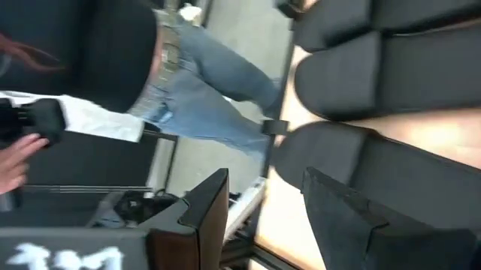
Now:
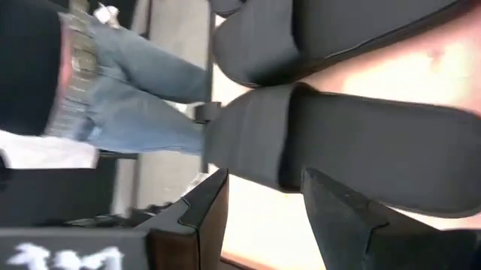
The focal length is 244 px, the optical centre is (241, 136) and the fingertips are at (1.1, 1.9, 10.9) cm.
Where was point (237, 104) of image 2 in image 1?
[309, 131]
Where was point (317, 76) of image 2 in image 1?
[383, 121]
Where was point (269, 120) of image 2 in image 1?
[339, 153]
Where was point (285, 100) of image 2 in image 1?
[356, 140]
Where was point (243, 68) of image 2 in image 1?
[320, 102]
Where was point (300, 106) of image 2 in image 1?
[367, 148]
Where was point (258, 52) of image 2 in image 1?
[338, 94]
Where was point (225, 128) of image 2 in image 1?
[295, 149]
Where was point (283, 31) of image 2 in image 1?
[364, 82]
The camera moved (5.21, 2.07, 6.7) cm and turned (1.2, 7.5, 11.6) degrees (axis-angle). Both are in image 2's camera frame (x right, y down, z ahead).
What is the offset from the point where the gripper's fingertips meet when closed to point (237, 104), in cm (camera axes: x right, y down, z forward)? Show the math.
Same point in image 1: (309, 131)
Lens distortion: small
Without the rotation = (309, 131) rotated by (-1.2, -7.5, -11.6) degrees = (274, 126)
Shift in x = 274 - 237 = 37 px
Pixels from centre = 274 - 241 = 33 px
Depth = (focal length * move right - pixels from centre * move ahead) / shift = (244 * 5.21 - 33 * 6.7) / 37 = (1271.24 - 221.1) / 37 = 1050.14 / 37 = 28.4 cm
Right of the camera = (x - centre x) * depth / focal length = (237 - 241) * 28.4 / 244 = -0.5 cm
Down from the camera = (y - centre y) * depth / focal length = (104 - 136) * 28.4 / 244 = -3.7 cm
From the fingertips = (right, down, depth) - fingertips = (-0.5, -3.7, 28.4) - (1.1, 1.9, 10.9) = (-1.6, -5.6, 17.5) cm
Between the fingers? no
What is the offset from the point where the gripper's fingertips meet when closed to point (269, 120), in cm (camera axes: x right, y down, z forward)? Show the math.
Same point in image 1: (339, 153)
Lens distortion: small
Without the rotation = (339, 153) rotated by (-1.2, -7.5, -11.6) degrees = (306, 141)
Shift in x = 306 - 269 = 37 px
Pixels from centre = 306 - 241 = 65 px
Depth = (focal length * move right - pixels from centre * move ahead) / shift = (244 * 5.21 - 65 * 6.7) / 37 = (1271.24 - 435.5) / 37 = 835.74 / 37 = 22.6 cm
Right of the camera = (x - centre x) * depth / focal length = (269 - 241) * 22.6 / 244 = 2.6 cm
Down from the camera = (y - centre y) * depth / focal length = (120 - 136) * 22.6 / 244 = -1.5 cm
From the fingertips = (right, down, depth) - fingertips = (2.6, -1.5, 22.6) - (1.1, 1.9, 10.9) = (1.5, -3.4, 11.7) cm
Between the fingers? no
